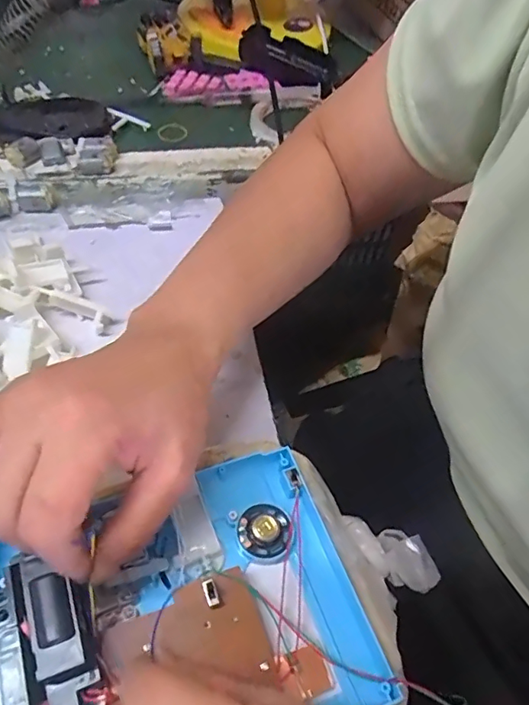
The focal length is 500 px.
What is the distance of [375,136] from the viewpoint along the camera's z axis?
32.9 cm

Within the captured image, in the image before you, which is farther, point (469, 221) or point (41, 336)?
point (41, 336)

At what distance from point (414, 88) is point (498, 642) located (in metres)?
0.325

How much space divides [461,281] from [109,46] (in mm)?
660

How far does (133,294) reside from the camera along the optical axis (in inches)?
15.91

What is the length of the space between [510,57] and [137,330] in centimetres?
20.7

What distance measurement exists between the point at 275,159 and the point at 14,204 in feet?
0.800

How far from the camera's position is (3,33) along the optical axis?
0.454m

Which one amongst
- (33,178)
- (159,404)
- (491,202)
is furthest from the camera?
(33,178)

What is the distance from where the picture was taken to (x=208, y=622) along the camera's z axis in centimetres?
22.6

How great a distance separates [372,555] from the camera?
0.268 meters

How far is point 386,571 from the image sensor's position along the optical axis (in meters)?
0.272

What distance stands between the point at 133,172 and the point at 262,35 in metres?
0.265

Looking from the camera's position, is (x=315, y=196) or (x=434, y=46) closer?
(x=434, y=46)

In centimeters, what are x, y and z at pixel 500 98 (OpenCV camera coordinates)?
(10.8, -11.6, 24.8)

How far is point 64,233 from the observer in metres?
0.437

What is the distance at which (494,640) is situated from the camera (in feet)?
0.996

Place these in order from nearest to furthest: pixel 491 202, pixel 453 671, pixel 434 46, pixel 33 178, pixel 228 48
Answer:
pixel 491 202 < pixel 434 46 < pixel 453 671 < pixel 33 178 < pixel 228 48

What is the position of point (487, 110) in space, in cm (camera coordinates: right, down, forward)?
(10.6, -11.4, 25.5)

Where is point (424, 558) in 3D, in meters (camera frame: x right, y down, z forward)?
(0.082, 0.106, 0.253)

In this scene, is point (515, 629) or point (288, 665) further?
point (515, 629)

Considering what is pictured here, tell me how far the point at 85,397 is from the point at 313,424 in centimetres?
35.3

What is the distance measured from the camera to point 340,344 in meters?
1.124
